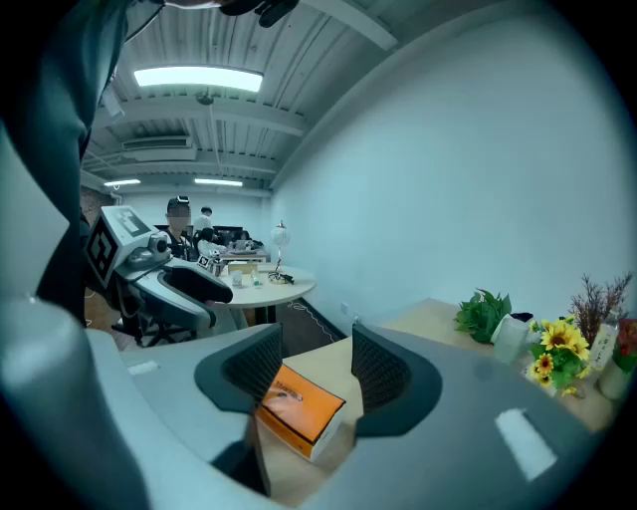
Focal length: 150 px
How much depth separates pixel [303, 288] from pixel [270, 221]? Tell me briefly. Depth difference is 3.25 m.
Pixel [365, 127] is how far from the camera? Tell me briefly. About 1.12 m.
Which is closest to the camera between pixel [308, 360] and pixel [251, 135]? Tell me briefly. Pixel [308, 360], it seems.
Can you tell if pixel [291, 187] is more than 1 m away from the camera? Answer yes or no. yes
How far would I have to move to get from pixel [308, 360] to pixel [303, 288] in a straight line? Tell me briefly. Roughly 0.59 m.
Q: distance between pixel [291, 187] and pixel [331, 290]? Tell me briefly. Just about 2.13 m.
